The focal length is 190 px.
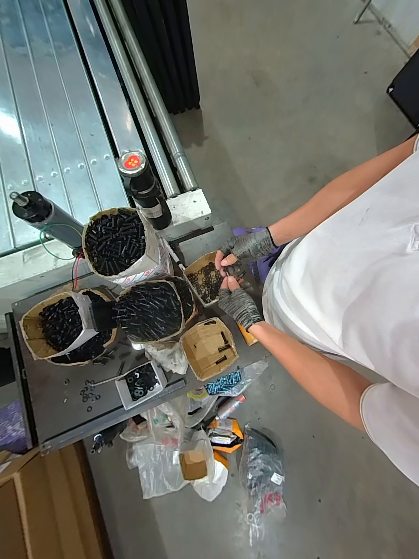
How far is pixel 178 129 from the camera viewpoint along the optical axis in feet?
4.90

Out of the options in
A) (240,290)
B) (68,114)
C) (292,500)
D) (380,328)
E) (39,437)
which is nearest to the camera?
(380,328)

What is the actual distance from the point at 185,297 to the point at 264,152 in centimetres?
157.6

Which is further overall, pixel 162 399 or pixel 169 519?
pixel 169 519

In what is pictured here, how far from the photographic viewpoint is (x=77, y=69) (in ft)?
2.44

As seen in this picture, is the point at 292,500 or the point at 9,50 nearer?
the point at 9,50

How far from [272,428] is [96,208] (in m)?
1.40

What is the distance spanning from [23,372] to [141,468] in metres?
0.83

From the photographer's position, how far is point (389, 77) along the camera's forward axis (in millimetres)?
1725

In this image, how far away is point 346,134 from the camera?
1656mm

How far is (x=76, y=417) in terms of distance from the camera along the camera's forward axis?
57.9cm

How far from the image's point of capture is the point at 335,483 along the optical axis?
1.07 metres

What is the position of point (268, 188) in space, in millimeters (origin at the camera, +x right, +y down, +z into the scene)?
(490, -754, 1574)

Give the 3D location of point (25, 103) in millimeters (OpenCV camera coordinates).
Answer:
(-683, -653, 709)

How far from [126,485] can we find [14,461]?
619 millimetres

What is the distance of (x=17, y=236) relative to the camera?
623mm

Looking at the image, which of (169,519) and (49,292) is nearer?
(49,292)

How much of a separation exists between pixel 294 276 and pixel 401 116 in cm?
242.1

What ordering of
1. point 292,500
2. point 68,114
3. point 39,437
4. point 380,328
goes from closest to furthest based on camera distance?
point 380,328 < point 39,437 < point 68,114 < point 292,500

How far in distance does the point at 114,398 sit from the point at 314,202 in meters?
0.75

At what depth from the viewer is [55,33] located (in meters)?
0.78

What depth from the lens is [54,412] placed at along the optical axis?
0.58 m

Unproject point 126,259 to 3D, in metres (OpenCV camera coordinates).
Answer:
(-0.182, -0.043, 0.419)
